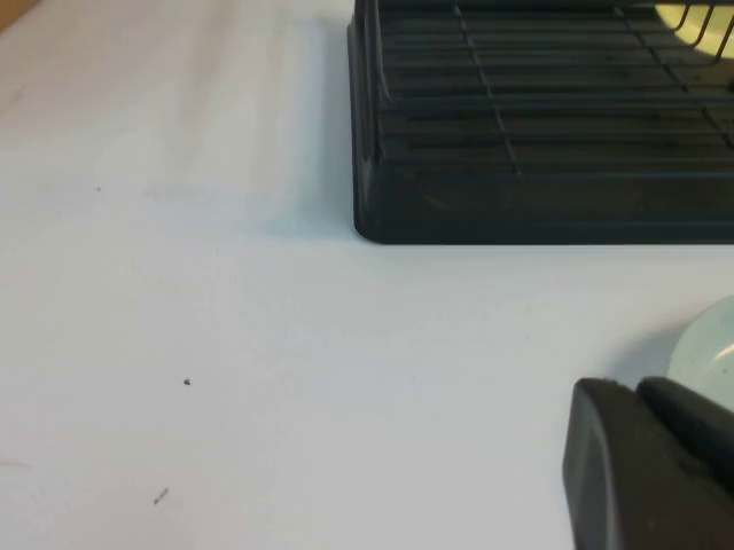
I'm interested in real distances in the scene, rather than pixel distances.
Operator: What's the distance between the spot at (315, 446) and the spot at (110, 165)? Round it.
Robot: roughly 0.25 metres
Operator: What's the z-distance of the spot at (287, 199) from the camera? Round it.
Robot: roughly 0.41 metres
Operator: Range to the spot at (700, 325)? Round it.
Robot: roughly 0.32 metres
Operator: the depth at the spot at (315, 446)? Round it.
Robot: roughly 0.28 metres
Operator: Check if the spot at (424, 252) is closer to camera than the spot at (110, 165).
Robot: yes
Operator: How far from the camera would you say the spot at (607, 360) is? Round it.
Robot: roughly 0.31 metres
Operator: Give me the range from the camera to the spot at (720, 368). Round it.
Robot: roughly 0.30 metres
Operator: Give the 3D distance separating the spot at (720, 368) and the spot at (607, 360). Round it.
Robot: roughly 0.05 metres
